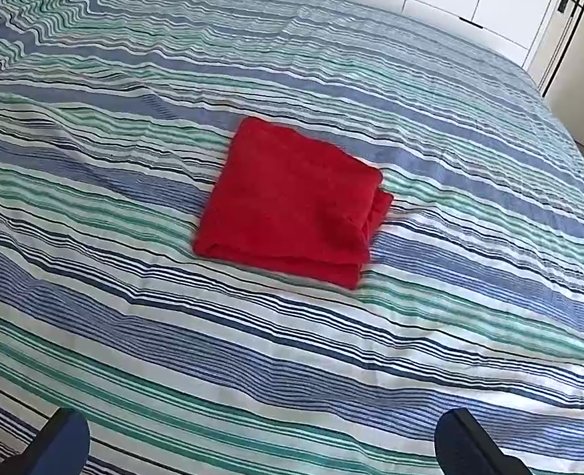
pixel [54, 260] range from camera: 38 centimetres
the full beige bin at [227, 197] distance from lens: no full beige bin in view
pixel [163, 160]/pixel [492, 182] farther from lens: pixel [492, 182]
